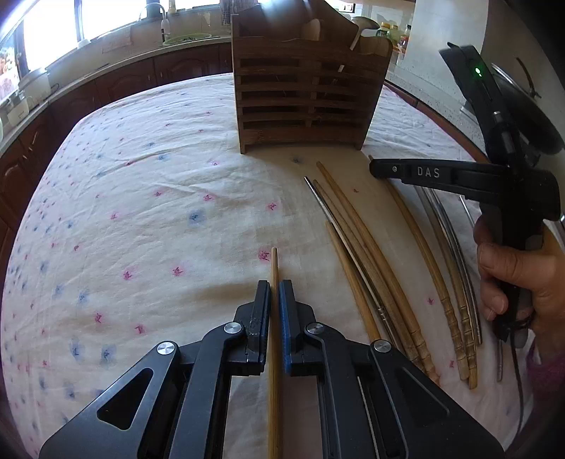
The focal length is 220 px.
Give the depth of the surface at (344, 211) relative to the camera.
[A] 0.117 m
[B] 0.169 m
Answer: [B] 0.169 m
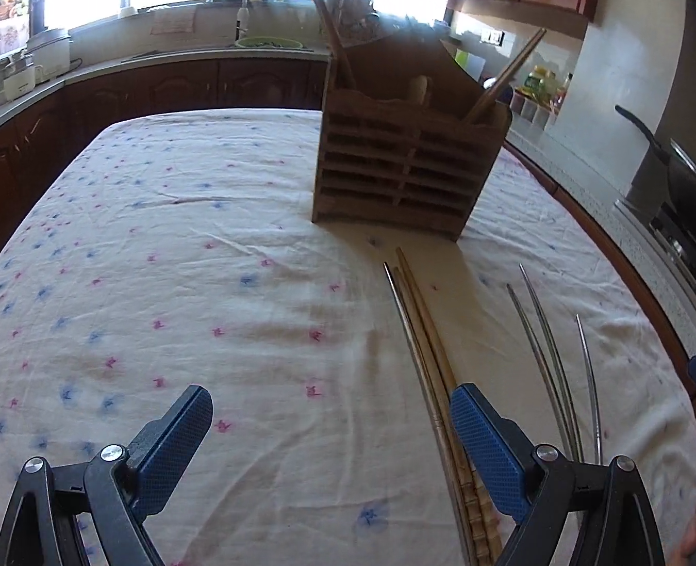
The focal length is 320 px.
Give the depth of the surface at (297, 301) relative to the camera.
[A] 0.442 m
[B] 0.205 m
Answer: [B] 0.205 m
